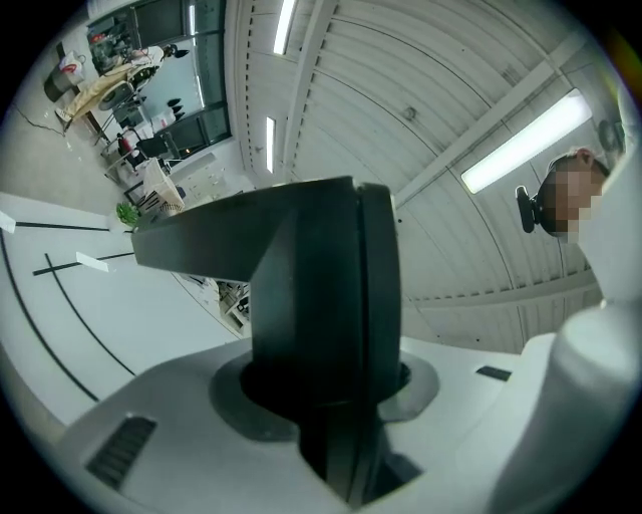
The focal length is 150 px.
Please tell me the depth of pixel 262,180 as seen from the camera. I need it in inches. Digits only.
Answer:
171.2
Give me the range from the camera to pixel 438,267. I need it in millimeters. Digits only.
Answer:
2026
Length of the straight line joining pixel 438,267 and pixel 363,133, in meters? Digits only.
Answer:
2.199
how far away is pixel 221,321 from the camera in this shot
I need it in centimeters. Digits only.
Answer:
55.3
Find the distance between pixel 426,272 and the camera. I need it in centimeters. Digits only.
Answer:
226.2
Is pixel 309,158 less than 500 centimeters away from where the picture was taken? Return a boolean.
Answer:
True
